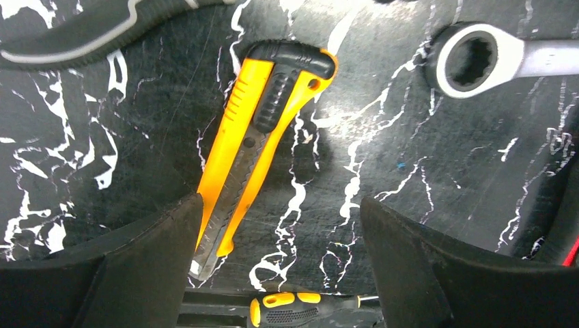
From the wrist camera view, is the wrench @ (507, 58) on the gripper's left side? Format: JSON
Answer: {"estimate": false}
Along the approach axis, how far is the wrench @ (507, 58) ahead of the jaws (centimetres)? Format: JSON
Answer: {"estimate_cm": 5.1}
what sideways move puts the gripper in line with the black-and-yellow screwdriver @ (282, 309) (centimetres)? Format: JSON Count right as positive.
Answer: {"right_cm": 0.1}
